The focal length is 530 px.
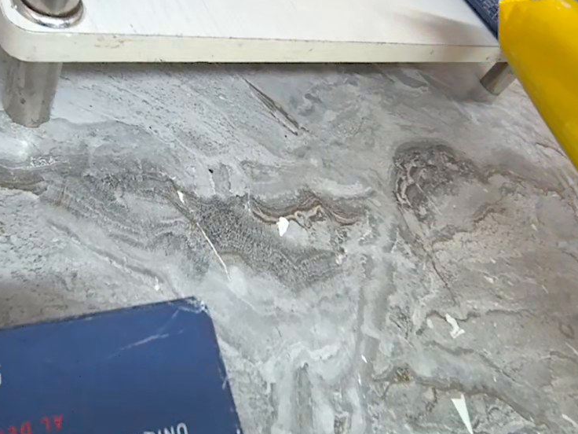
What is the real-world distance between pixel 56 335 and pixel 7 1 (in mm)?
143

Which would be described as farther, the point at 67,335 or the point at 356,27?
the point at 356,27

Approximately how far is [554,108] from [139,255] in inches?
9.96

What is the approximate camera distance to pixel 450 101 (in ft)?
1.627

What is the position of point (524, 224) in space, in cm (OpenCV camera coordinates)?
(18.1, 0.3, 43.8)

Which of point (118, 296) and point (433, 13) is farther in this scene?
point (433, 13)

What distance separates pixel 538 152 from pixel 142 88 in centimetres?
38.8

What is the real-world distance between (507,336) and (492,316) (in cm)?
1.4

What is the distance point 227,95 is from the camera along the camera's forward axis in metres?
0.344

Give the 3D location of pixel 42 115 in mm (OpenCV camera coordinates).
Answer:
(-127, -48, 254)

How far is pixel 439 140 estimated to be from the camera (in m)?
0.447

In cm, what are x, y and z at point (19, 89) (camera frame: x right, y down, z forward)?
(-13.0, -5.7, 23.6)

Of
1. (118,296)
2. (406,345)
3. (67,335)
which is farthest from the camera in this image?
(406,345)

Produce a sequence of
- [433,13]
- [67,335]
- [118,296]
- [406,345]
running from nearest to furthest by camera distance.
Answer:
[67,335], [118,296], [406,345], [433,13]

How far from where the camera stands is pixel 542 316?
38.3cm

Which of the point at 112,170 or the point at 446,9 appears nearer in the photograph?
the point at 112,170

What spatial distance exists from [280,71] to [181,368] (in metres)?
0.277

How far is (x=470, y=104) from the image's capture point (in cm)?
51.3

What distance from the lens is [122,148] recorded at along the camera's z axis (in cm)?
27.6

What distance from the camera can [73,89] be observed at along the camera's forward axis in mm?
281

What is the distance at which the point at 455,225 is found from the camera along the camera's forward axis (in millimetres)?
392

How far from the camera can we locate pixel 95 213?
0.249 metres

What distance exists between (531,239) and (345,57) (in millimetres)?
208
